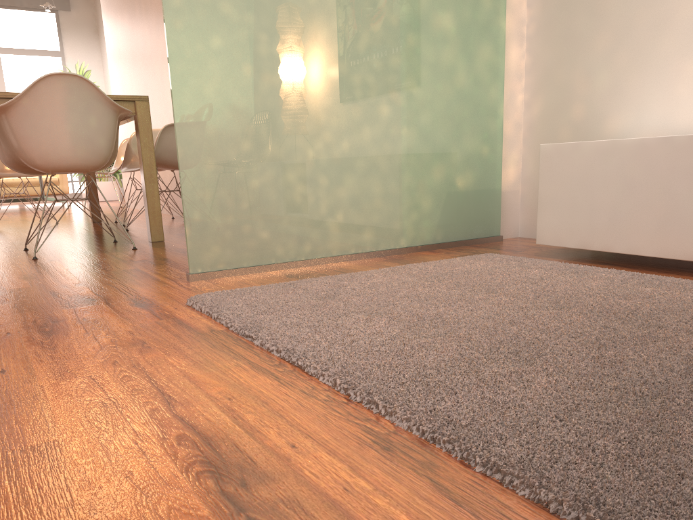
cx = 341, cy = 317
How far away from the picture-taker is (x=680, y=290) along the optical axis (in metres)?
1.64

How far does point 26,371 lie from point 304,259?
52.2 inches

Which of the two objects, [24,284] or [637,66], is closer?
[24,284]

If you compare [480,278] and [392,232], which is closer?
[480,278]

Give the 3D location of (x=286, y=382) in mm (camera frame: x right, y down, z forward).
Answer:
(-103, 119, 1110)

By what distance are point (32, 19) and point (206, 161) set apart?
396 inches

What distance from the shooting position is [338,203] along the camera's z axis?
8.02 ft

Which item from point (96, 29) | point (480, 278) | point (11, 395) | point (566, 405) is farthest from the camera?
point (96, 29)

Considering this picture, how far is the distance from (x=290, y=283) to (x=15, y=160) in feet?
6.91

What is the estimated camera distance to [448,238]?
2786mm

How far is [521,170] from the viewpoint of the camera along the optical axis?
301 centimetres

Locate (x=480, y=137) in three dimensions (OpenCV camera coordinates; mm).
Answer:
(641, -836, 2772)

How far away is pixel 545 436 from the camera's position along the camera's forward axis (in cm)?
80

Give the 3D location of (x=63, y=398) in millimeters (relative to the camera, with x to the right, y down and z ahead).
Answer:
(-500, 144, 1071)

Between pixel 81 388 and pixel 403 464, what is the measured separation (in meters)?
0.66

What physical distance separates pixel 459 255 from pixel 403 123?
23.9 inches

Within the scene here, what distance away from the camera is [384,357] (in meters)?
1.16

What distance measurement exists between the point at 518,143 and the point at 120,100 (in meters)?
2.14

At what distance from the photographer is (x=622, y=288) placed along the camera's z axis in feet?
5.60

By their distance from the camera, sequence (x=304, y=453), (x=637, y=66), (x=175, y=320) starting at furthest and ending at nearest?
1. (x=637, y=66)
2. (x=175, y=320)
3. (x=304, y=453)

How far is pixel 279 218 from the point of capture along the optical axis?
7.61 ft

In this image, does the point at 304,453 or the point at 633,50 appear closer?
the point at 304,453

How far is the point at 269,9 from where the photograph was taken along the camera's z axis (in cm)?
214
